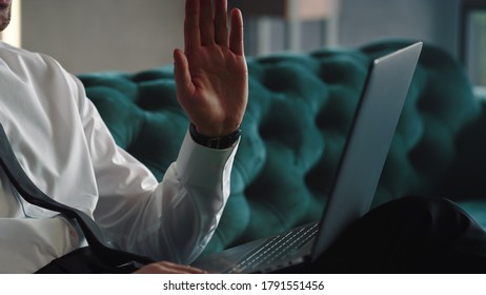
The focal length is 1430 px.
Q: Based on this photo, what's the distance between the wristwatch at (215, 140) and the spot at (16, 180)? Reply in plain English.
A: Approximately 0.28 m.
Q: Work out how far the shirt sleeve at (154, 202) is from the camera's viewpoint. Reply in plain English.
A: 2.10 m, roughly.
Q: Which sits closer to the camera, the laptop or the shirt cuff, in this frame? Reply in plain English.
A: The nearer one is the laptop.
Q: What's the z-distance of the wristwatch from the camera? Reply in plain English.
A: It's about 2.00 m away.
